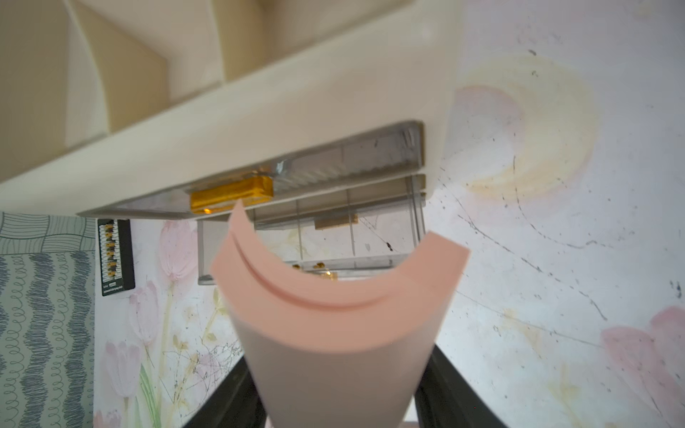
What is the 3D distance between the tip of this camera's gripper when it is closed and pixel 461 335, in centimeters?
22.8

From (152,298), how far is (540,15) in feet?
2.226

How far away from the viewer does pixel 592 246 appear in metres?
0.232

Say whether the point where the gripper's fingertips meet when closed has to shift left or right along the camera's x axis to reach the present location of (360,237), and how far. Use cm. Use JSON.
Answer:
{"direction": "right", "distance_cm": 2.7}

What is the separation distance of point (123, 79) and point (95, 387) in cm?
66.2

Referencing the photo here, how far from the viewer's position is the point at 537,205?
0.818 feet

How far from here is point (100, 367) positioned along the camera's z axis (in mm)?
468

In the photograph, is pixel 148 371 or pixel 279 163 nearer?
pixel 279 163

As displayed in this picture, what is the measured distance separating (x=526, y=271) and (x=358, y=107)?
0.276 meters

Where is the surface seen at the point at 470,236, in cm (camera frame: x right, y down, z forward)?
(14.7, 2.8, 26.8)

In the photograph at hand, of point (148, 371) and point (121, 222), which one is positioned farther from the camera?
point (121, 222)

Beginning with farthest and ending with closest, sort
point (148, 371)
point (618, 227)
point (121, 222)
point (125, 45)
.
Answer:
1. point (121, 222)
2. point (148, 371)
3. point (618, 227)
4. point (125, 45)

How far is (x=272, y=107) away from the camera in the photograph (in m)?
0.063

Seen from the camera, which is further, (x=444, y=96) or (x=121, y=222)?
(x=121, y=222)

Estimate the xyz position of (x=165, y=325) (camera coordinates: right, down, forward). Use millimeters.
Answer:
(-302, 188, 417)

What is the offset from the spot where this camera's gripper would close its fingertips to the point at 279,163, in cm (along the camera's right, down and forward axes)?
(-2.4, -6.8, 0.1)

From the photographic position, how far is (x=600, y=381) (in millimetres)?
222

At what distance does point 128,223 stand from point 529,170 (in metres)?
0.649

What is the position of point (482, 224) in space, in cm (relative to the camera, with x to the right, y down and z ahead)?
(15.9, 1.5, 26.5)

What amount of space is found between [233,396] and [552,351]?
0.304 m

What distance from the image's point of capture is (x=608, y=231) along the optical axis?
22.9cm

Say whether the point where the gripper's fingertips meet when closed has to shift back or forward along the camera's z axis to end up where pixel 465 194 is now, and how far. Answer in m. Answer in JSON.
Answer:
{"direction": "forward", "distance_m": 0.178}

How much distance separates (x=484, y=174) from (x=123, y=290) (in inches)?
24.19

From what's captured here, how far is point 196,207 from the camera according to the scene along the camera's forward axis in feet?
0.404

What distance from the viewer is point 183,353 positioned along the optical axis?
397mm

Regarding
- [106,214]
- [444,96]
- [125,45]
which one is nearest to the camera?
[444,96]

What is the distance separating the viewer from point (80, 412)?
48.4 centimetres
